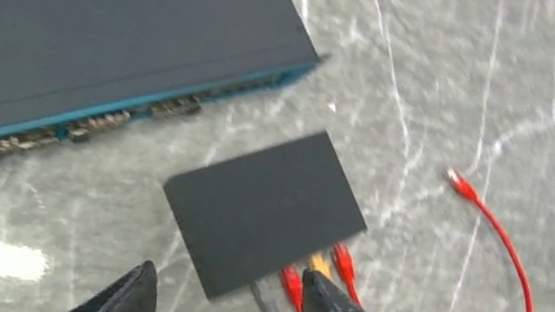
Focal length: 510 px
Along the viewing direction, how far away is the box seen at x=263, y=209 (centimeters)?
It's roughly 41.7 cm from the lens.
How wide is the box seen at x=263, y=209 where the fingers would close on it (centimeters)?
9.7 cm, roughly.
